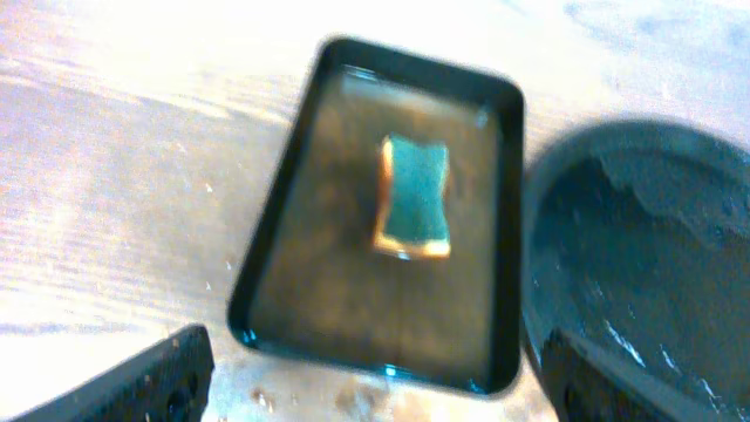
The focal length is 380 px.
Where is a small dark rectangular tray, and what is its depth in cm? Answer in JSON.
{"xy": [342, 305], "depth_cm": 27.1}
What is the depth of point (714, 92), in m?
0.447
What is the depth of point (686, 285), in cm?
32.3
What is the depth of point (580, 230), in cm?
33.0
